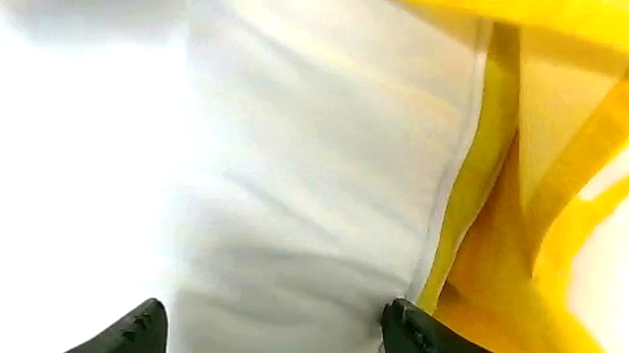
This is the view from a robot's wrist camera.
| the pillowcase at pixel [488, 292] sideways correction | 2.3in to the right |
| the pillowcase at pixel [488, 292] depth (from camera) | 5.5in |
